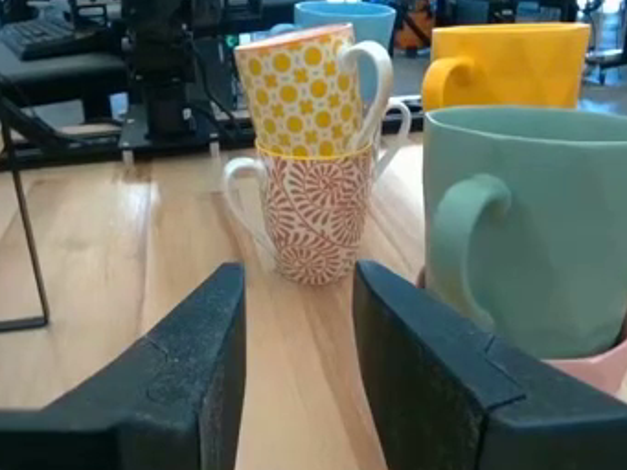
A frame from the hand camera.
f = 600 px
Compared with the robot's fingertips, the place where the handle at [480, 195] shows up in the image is higher.
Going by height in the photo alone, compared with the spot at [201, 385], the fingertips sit higher.
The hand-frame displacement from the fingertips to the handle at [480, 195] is 0.072 m to the right, 0.024 m down and 0.106 m forward.
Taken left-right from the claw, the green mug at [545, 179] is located 0.094 m to the right.
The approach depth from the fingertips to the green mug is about 0.105 m.
